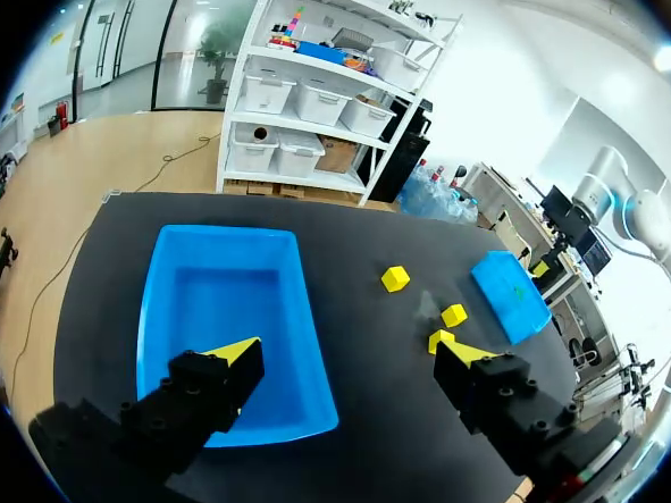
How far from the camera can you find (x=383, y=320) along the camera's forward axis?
34.2 cm

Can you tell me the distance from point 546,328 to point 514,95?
2763mm

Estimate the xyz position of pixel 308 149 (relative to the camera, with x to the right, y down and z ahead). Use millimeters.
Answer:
(-179, -652, 1426)

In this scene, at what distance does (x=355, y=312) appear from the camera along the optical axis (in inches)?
13.20

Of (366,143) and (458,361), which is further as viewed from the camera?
(366,143)

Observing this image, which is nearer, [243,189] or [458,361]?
[458,361]

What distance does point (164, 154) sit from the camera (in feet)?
4.761

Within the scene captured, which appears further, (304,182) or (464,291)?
(304,182)

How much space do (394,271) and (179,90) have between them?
3068 millimetres

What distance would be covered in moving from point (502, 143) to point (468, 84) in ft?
3.346

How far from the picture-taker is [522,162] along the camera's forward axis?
2.509m

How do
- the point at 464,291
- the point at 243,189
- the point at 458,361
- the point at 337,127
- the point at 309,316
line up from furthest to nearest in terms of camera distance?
the point at 243,189, the point at 337,127, the point at 464,291, the point at 309,316, the point at 458,361

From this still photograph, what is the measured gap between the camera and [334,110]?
50.10 inches

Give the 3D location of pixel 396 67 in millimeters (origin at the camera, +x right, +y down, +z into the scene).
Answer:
(356, -1130, 1109)

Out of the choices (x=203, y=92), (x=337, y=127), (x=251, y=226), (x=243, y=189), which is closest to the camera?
(x=251, y=226)

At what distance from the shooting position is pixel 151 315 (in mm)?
173

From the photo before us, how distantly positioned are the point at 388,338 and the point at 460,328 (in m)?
0.166

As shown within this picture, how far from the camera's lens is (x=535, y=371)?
36.7cm

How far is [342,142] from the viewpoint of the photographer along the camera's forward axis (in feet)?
5.202

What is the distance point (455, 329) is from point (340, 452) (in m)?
0.293

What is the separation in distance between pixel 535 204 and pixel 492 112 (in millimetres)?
1154

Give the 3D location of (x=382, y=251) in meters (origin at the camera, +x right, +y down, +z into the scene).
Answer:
(0.088, 0.000, 0.450)

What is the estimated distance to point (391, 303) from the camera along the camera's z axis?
0.368 meters
